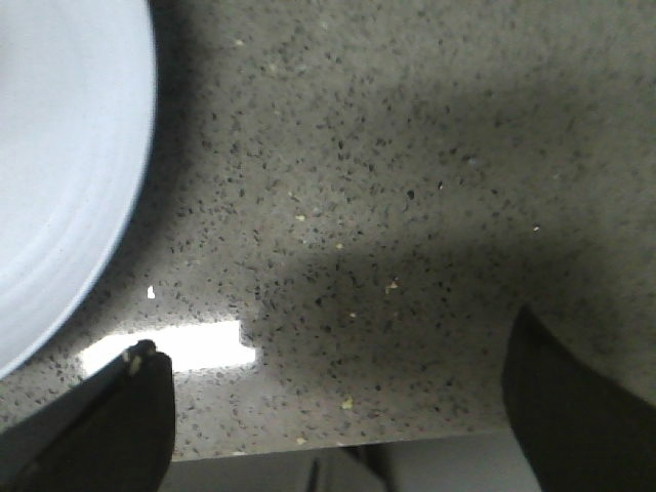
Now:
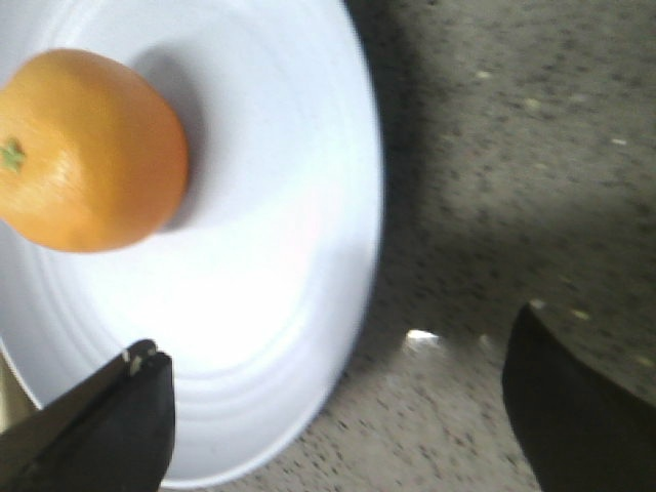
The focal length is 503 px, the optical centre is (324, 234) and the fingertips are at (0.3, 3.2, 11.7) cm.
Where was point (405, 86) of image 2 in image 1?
[177, 43]
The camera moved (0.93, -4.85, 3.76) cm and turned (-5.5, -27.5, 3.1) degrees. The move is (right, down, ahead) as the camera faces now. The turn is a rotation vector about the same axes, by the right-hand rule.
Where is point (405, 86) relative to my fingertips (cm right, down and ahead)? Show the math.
In image 1: (177, 43)
Lens distortion: small
Corrected for the turn = (177, 43) rotated by (5.5, 27.5, -3.1) degrees = (411, -7)
Shift in y = -7 − 86 = -93 px
Pixels from centre = -7 − 234 = -241 px
Depth = (focal length × move down − pixels from centre × move ahead) / shift = (503 × (-4.85) − (-241) × 3.76) / (-93) = (-2439.55 − (-906.16)) / (-93) = -1533.39 / (-93) = 16.5 cm
Right of the camera = (x − centre x) × depth / focal length = (405 − 324) × 16.5 / 503 = 2.7 cm
Down from the camera = (y − centre y) × depth / focal length = (86 − 234) × 16.5 / 503 = -4.9 cm
From the fingertips = (right, down, depth) − fingertips = (2.7, -4.9, 16.5) − (0.3, 3.2, 11.7) = (2.4, -8.1, 4.8) cm
If I closed now, would that point be between the fingertips? no
